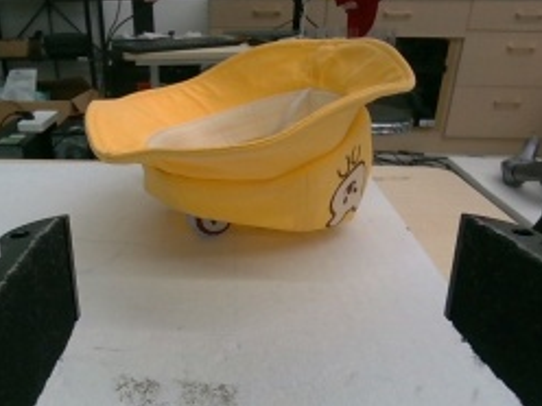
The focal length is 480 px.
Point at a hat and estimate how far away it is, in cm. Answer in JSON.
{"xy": [263, 147], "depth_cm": 24.6}
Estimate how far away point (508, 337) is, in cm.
8.4
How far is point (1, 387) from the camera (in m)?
0.072
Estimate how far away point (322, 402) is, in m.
0.195
